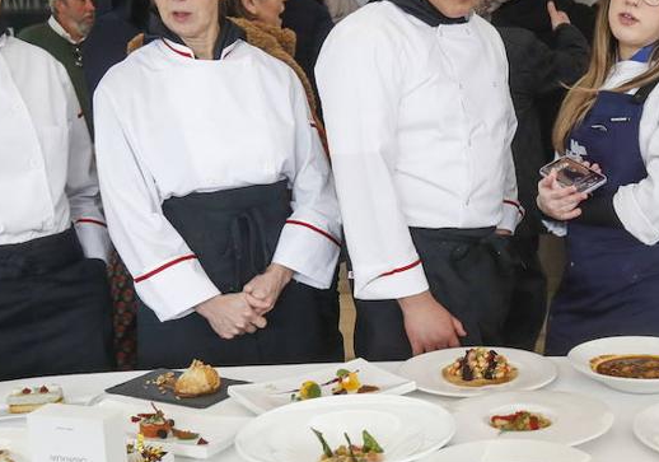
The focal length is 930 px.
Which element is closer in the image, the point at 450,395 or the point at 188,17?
the point at 450,395

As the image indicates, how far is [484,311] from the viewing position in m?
2.38

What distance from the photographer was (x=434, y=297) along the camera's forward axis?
2358 millimetres

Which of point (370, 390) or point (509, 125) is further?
point (509, 125)

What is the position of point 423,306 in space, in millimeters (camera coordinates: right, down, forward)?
(228, 183, 2264)

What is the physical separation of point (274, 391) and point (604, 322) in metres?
0.96

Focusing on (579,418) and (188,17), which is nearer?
(579,418)

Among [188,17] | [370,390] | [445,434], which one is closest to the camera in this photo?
[445,434]

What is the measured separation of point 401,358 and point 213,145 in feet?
2.29

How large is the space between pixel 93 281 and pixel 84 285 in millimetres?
41

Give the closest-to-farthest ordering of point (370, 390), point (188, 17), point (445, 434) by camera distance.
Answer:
point (445, 434), point (370, 390), point (188, 17)

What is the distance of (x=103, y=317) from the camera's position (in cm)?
254

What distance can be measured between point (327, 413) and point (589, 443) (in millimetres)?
439

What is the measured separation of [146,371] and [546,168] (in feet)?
3.51

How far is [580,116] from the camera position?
93.4 inches

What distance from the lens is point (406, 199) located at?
238 centimetres

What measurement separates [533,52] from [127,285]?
1446mm

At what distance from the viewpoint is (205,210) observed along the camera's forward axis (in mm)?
2340

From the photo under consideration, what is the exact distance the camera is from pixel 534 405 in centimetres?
160

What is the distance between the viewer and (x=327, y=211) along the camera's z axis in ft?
8.10

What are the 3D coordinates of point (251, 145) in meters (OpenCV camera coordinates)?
(-0.18, -0.20, 2.37)

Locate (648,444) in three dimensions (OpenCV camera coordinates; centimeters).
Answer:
(49, 33, 139)

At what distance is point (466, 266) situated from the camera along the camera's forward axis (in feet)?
7.74
